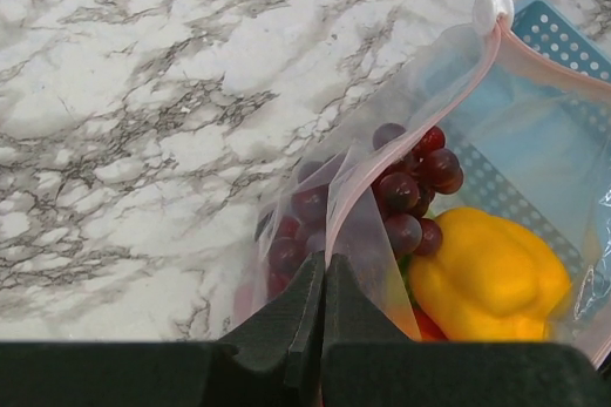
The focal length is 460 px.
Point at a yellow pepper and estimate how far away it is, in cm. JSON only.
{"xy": [493, 285], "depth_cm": 21.2}
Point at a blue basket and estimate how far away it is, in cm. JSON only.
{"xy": [540, 25], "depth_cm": 50.5}
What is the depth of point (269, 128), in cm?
45.3
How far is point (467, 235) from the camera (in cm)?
23.6
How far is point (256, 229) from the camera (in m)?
0.41
